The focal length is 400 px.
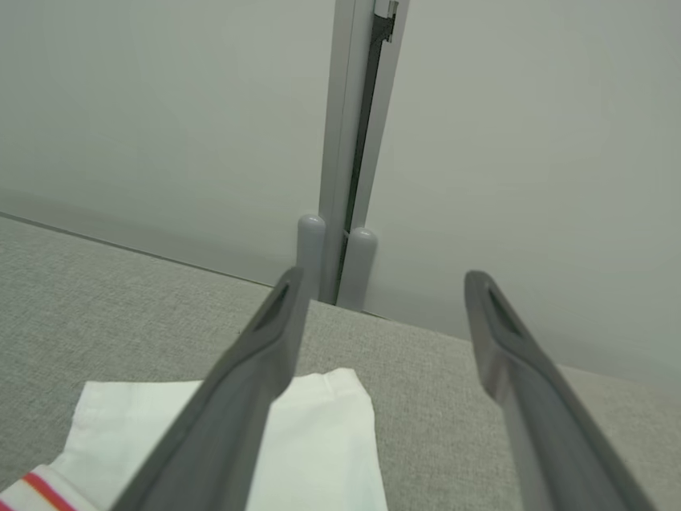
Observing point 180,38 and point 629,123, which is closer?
point 629,123

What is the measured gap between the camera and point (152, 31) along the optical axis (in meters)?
0.427

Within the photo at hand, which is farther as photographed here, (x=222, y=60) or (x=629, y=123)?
(x=222, y=60)

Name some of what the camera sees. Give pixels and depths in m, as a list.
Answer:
- grey upright post [349,135]: 0.444 m

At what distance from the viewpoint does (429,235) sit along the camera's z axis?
1.609 ft

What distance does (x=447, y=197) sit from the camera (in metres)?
0.449

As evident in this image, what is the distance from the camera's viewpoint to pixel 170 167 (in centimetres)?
53.5

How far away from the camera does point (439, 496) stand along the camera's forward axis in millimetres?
179

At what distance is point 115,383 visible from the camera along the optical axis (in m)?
0.205

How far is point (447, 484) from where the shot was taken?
0.184 meters

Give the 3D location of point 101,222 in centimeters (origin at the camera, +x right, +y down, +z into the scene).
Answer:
(-36.3, -5.0, 64.1)

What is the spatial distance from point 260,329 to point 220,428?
24 millimetres

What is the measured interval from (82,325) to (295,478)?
148 mm

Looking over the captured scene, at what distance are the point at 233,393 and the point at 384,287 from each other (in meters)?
0.507

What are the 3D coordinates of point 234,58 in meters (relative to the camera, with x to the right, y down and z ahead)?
(-0.109, -0.203, 0.420)

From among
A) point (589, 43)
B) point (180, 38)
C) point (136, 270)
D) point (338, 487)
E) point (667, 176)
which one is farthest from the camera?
point (180, 38)

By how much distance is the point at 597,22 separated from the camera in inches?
11.90

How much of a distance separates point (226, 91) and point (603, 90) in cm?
38.3
